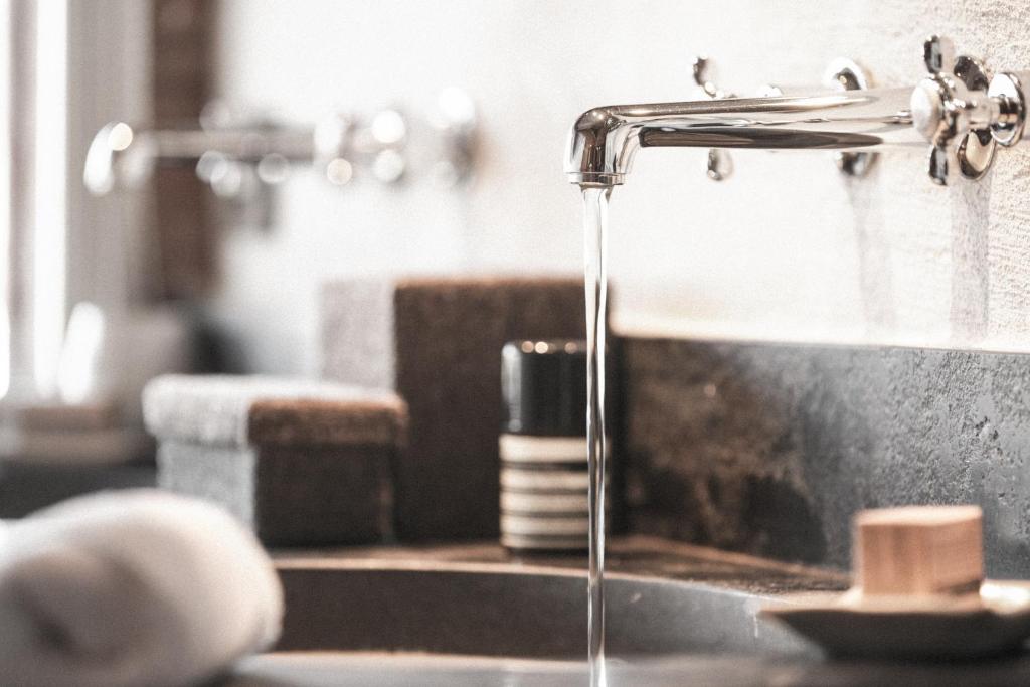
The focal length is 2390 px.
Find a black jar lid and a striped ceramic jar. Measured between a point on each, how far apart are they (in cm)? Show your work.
Black jar lid: at (544, 387), depth ≈ 133.0 cm
Striped ceramic jar: at (545, 446), depth ≈ 132.7 cm
Gap across the image ≈ 3.3 cm
Depth gap = 133.0 − 132.7 = 0.3 cm
Straight-line distance = √(gap across the image² + depth gap²) = √(3.3² + 0.3²) = 3.3 cm
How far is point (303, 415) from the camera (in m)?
1.39
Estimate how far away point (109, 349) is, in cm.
195.3
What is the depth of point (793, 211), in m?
1.28
